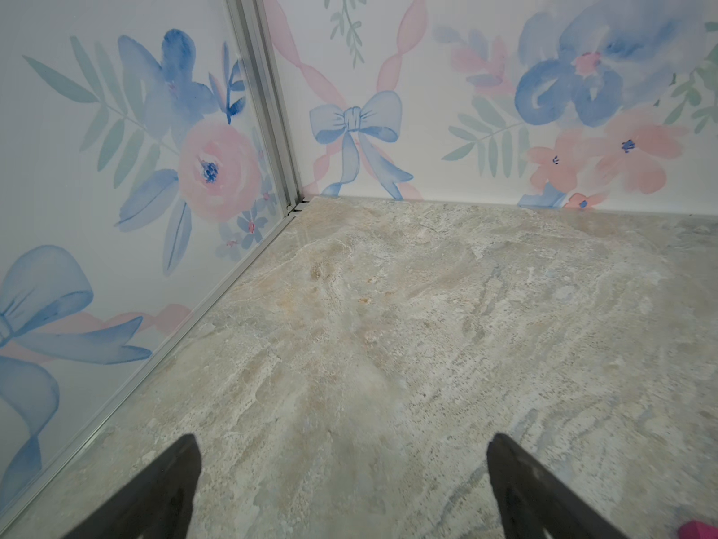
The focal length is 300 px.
Query: the surface at (349, 492) vs the surface at (576, 356), which is further away
Result: The surface at (576, 356)
Query: Is the separation between the surface at (638, 512) and the camera under 10 inches? Return a boolean.
Result: True
Query: distance from camera to the surface at (70, 411)?
Result: 10.0 inches
Query: Compute the depth of the surface at (450, 432) in camera coordinates.
Result: 7.8 inches
Query: Please tell me the depth of the surface at (508, 54) as seen from the camera.
Result: 13.7 inches
Query: Is the surface at (565, 521) in excess of 4 inches from the lens? Return a boolean.
Result: False
